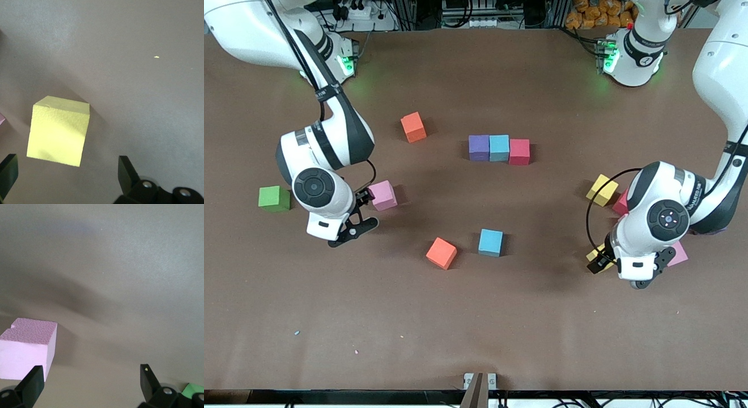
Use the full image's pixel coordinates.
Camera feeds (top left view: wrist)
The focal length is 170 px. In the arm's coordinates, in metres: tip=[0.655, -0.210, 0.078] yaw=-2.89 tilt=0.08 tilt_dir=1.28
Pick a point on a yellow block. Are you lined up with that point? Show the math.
Yellow block: pixel (58, 131)
Going straight down, the gripper lands at: (70, 154)
Error right in the image ≈ -0.011 m
Error up in the image ≈ 0.027 m
Image right, in the arm's axes = (cos(yaw), sin(yaw)) = (cos(-2.89), sin(-2.89)) = (-0.969, -0.249)
Image up, in the arm's axes = (-sin(yaw), cos(yaw)) = (0.249, -0.969)
Move = error right × image right + error up × image up = -0.011 × (-0.969, -0.249) + 0.027 × (0.249, -0.969) = (0.017, -0.023) m
Target = tip + move = (0.655, -0.210) + (0.017, -0.023) = (0.672, -0.233) m
Length of the move = √(0.017² + (-0.023)²) = 0.029 m
Lined up (within 0.02 m)? 0.029 ≥ 0.02, so no
